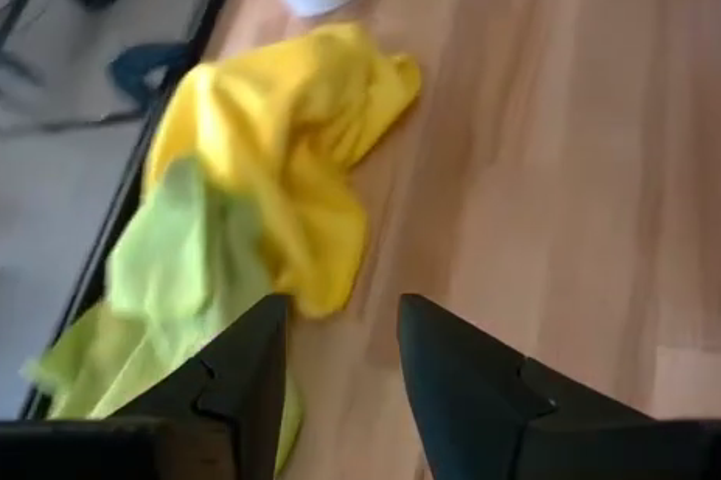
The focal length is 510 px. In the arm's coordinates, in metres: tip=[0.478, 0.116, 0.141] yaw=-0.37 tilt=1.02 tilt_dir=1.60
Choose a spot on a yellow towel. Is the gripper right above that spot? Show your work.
Yellow towel: at (286, 132)
Going straight down, the gripper lands at: (510, 429)
Offset right in the picture ≈ -0.079 m
Offset up in the picture ≈ 0.161 m
Picture right, in the arm's axes = (cos(yaw), sin(yaw)) = (cos(-0.37), sin(-0.37)) = (0.932, -0.362)
Picture up, in the arm's axes = (-sin(yaw), cos(yaw)) = (0.362, 0.932)
Move = offset right × picture right + offset up × picture up = -0.079 × (0.932, -0.362) + 0.161 × (0.362, 0.932) = (-0.015, 0.179) m
New position = tip + move = (0.478, 0.116) + (-0.015, 0.179) = (0.463, 0.295) m
Length of the move = √((-0.015)² + 0.179²) = 0.180 m
Lined up (within 0.02 m)? 0.180 ≥ 0.02, so no
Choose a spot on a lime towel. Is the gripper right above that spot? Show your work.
Lime towel: at (168, 283)
Going straight down, the gripper lands at: (510, 429)
Offset right in the picture ≈ -0.157 m
Offset up in the picture ≈ 0.085 m
Picture right, in the arm's axes = (cos(yaw), sin(yaw)) = (cos(-0.37), sin(-0.37)) = (0.932, -0.362)
Picture up, in the arm's axes = (-sin(yaw), cos(yaw)) = (0.362, 0.932)
Move = offset right × picture right + offset up × picture up = -0.157 × (0.932, -0.362) + 0.085 × (0.362, 0.932) = (-0.116, 0.136) m
New position = tip + move = (0.478, 0.116) + (-0.116, 0.136) = (0.362, 0.252) m
Length of the move = √((-0.116)² + 0.136²) = 0.179 m
Lined up (within 0.02 m)? 0.179 ≥ 0.02, so no
